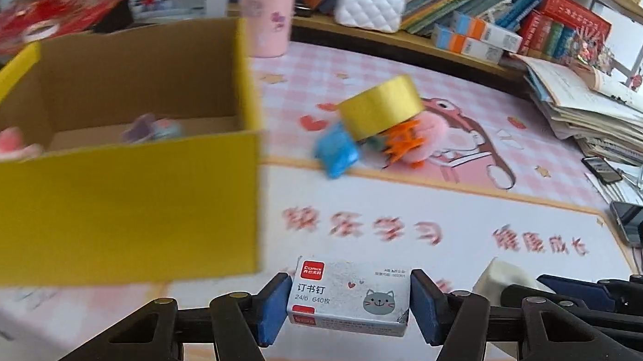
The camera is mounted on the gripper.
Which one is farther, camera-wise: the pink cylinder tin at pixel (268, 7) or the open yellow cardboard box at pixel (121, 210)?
The pink cylinder tin.
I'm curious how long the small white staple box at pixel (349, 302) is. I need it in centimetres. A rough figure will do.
That's around 5 centimetres.
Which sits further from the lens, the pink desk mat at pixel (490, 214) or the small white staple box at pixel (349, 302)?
The pink desk mat is the farther one.
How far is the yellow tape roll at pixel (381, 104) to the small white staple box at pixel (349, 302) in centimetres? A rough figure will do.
About 23 centimetres.
